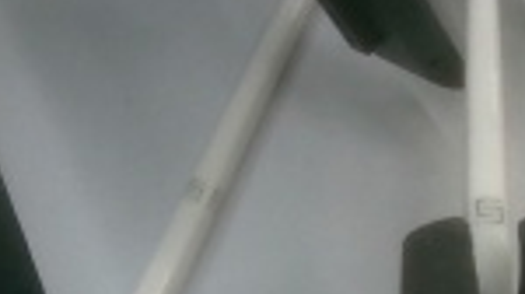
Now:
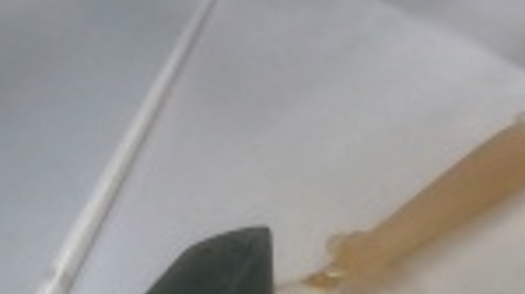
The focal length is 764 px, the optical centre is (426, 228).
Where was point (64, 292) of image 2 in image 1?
[213, 215]
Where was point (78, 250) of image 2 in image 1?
[234, 150]
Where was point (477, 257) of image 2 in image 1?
out of view
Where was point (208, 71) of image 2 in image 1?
out of view
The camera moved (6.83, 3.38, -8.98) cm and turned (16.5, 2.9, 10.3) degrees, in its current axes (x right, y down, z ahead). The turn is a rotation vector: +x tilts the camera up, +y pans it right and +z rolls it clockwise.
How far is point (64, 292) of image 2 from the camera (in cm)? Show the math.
Same point in image 1: (213, 215)
Lens distortion: small
Without the rotation = (213, 215) rotated by (-16.5, -2.9, -10.3) degrees = (182, 486)
Shift in y = 486 - 292 = 194 px
Pixels from centre = 486 - 228 = 258 px
Depth = (focal length * move down - pixels from centre * move ahead) / shift = (764 * 3.38 - 258 * (-8.98)) / 194 = (2582.32 - (-2316.84)) / 194 = 4899.16 / 194 = 25.3 cm
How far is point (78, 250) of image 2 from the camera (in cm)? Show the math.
Same point in image 1: (234, 150)
Lens distortion: small
Without the rotation = (234, 150) rotated by (-16.5, -2.9, -10.3) degrees = (197, 412)
Shift in y = 412 - 250 = 162 px
Pixels from centre = 412 - 228 = 184 px
Depth = (focal length * move down - pixels from centre * move ahead) / shift = (764 * 3.38 - 184 * (-8.98)) / 162 = (2582.32 - (-1652.32)) / 162 = 4234.64 / 162 = 26.1 cm
